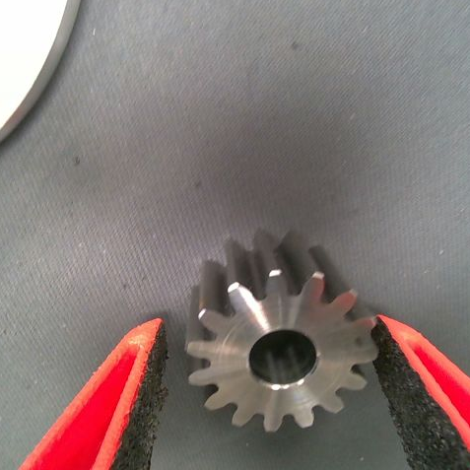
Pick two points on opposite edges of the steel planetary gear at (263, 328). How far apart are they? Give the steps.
Real size ≈ 4.5 cm
Opposite edges: (213, 262), (326, 409)
Apparent size = sqrt((326 - 213)^2 + (409 - 262)^2) = 185 px
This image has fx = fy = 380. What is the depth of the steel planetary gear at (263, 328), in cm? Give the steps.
Distance from the camera = focal length * real size / apparent size = 380 * 4.5 / 185 = 9.2 cm
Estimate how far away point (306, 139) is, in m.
0.09
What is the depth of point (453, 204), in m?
0.10
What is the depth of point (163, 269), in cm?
9.8
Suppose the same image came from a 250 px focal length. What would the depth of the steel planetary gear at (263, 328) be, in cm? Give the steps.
Distance from the camera = focal length * real size / apparent size = 250 * 4.5 / 185 = 6.1 cm
